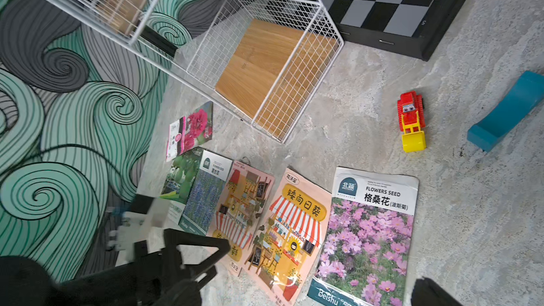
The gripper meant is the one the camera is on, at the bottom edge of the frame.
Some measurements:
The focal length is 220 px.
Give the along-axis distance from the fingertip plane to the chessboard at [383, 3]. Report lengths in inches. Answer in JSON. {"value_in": 12.6}
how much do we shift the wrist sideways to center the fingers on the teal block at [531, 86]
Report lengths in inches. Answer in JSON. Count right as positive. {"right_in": 9.0}
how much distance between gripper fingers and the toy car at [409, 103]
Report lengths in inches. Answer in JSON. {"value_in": 9.9}
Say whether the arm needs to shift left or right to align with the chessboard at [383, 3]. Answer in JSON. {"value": "right"}
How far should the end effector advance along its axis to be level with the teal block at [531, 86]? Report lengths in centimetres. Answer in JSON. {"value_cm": 16.8}
